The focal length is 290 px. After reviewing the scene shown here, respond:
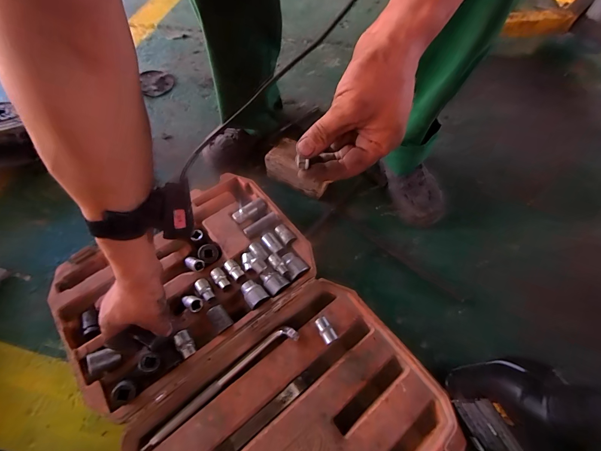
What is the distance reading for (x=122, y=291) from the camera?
33.7cm

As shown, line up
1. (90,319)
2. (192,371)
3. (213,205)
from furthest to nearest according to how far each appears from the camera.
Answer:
(213,205)
(90,319)
(192,371)

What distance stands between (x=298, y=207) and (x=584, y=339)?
24.33 inches

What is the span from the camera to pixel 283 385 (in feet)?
1.381

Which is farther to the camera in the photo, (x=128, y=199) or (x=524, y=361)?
(x=524, y=361)

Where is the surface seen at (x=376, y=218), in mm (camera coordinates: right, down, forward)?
(160, -14, 610)

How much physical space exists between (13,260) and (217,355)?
453 millimetres

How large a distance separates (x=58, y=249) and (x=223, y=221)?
1.067 feet

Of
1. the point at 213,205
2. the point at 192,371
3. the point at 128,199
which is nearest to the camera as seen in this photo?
the point at 128,199

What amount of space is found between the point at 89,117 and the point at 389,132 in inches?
9.46

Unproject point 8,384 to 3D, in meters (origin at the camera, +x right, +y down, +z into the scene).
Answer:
(-0.443, 0.241, 0.438)

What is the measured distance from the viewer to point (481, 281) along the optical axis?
0.530 meters

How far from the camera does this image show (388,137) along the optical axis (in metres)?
0.248

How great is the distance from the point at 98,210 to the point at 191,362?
25.7 cm

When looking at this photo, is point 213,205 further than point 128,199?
Yes

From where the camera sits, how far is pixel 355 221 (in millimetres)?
605

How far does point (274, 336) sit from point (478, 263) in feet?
1.352

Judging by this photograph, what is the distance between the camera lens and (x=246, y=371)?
1.429ft

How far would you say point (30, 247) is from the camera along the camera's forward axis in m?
0.558

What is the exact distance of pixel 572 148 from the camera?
2.350ft

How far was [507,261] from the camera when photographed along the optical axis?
0.535 m

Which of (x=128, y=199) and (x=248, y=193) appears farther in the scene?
(x=248, y=193)

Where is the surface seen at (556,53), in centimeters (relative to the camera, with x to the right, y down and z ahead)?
(78.1, -52.5, 88.0)
